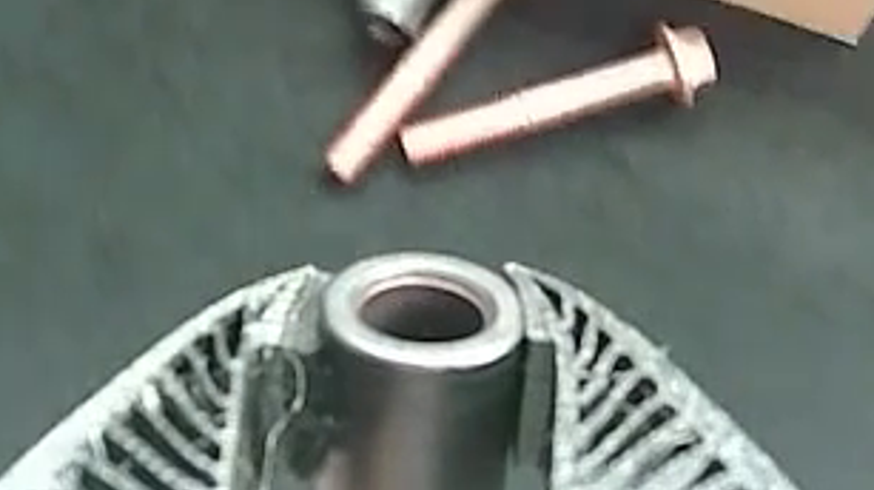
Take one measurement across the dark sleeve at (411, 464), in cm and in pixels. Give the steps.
Physical size ≈ 2.0 cm
Opposite edges: (297, 445), (505, 481)
Apparent size = √((505 − 297)² + (481 − 445)²) = 211 px
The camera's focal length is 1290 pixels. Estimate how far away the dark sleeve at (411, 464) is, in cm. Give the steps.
Depth = focal length × physical size ÷ apparent size = 1290 × 2.0 ÷ 211 = 12.2 cm
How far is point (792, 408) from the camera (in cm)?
29.6
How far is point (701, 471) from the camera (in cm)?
10.1
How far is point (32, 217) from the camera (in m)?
0.325
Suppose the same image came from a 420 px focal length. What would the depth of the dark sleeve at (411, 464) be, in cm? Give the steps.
Depth = focal length × physical size ÷ apparent size = 420 × 2.0 ÷ 211 = 4.0 cm
